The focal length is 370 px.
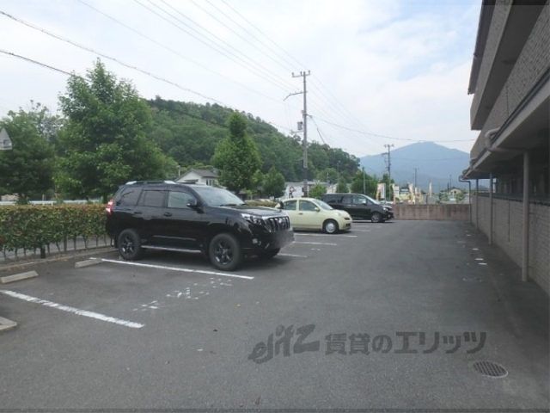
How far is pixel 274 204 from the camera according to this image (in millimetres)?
20281

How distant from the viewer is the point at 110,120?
50.5 feet

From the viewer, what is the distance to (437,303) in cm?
538

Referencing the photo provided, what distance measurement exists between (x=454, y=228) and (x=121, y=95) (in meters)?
16.9

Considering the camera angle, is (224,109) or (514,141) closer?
(514,141)

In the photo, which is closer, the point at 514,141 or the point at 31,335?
the point at 31,335

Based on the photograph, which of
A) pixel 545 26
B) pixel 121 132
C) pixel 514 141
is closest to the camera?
pixel 545 26

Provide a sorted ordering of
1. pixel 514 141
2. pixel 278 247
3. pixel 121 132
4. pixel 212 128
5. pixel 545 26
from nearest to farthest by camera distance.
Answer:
pixel 545 26 < pixel 514 141 < pixel 278 247 < pixel 121 132 < pixel 212 128

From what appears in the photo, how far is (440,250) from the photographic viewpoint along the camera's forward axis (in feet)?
34.5

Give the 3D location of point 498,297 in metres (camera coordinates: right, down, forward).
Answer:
(3.45, 1.40, 5.70)

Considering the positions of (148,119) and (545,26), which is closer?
(545,26)

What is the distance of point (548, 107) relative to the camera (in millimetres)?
3672

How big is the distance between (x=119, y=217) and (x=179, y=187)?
175cm

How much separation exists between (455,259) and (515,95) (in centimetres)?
429

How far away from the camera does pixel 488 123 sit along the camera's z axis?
10.3m

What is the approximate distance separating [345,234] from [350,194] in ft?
26.4

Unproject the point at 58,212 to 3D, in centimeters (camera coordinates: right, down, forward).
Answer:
(-513, 15, 870)

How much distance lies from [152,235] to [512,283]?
7.31 m

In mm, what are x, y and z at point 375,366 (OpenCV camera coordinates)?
(945, 1492, 3445)

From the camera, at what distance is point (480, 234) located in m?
15.2

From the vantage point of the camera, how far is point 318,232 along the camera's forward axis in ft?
51.4

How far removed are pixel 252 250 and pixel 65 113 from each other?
12785mm

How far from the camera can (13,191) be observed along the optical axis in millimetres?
21141
